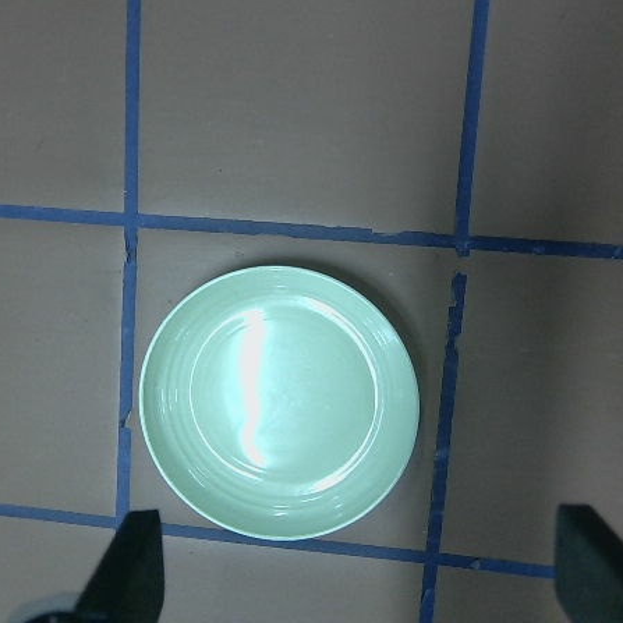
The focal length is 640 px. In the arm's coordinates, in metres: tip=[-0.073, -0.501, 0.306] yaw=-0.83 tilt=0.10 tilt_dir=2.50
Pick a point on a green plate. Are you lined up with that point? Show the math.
Green plate: pixel (279, 400)
Going straight down, the gripper lands at: (364, 316)
Offset right in the picture ≈ -0.063 m
Offset up in the picture ≈ -0.066 m
Picture right, in the arm's axes = (cos(yaw), sin(yaw)) = (cos(-0.83), sin(-0.83)) = (0.675, -0.738)
Picture up, in the arm's axes = (-sin(yaw), cos(yaw)) = (0.738, 0.675)
Move = offset right · picture right + offset up · picture up = -0.063 · (0.675, -0.738) + (-0.066) · (0.738, 0.675) = (-0.091, 0.002) m
Target = tip + move = (-0.073, -0.501) + (-0.091, 0.002) = (-0.164, -0.499) m
Length of the move = √((-0.091)² + 0.002²) = 0.091 m
Lined up (within 0.02 m)? 0.091 ≥ 0.02, so no
